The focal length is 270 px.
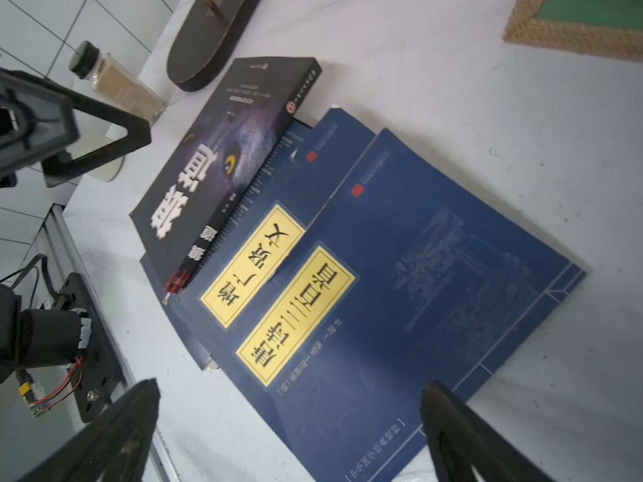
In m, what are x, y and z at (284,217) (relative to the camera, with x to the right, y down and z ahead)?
(-0.028, -0.016, 0.192)

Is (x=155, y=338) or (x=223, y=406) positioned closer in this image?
(x=223, y=406)

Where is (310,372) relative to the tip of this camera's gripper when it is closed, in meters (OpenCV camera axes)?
(0.003, 0.027, 0.076)

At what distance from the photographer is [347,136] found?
18.9cm

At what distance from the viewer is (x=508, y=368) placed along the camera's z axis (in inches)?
6.48

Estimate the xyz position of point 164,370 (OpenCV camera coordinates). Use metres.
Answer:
(-0.161, 0.123, 0.257)

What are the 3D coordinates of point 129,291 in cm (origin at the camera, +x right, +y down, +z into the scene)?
(-24.3, 5.9, 31.2)

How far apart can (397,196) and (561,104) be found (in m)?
0.115

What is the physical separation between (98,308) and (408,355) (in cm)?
38.1

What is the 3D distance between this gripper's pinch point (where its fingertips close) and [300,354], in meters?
0.081

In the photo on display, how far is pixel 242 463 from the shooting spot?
204mm

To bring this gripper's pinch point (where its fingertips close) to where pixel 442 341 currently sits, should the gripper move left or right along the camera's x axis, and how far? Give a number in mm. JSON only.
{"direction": "right", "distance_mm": 76}

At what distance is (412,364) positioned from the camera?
0.159 metres

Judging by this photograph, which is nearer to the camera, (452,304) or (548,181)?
(452,304)

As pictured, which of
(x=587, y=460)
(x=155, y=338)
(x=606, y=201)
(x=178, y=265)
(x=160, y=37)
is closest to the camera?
(x=587, y=460)

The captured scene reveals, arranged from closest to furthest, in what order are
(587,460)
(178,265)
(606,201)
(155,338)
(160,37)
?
1. (587,460)
2. (606,201)
3. (178,265)
4. (155,338)
5. (160,37)

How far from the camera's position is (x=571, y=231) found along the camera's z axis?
169 millimetres

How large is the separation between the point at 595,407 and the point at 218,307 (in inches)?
8.53

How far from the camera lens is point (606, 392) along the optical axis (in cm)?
14.8

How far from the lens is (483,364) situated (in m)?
0.153

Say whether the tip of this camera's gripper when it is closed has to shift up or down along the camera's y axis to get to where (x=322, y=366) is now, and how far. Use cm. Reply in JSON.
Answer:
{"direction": "down", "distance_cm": 2.2}

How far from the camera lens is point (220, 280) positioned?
0.199 meters

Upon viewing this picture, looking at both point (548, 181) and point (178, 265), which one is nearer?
point (548, 181)

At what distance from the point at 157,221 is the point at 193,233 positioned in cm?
7.2

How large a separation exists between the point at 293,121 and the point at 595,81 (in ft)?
0.623

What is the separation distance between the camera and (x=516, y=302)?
0.504 ft

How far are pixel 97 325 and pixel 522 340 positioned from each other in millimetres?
411
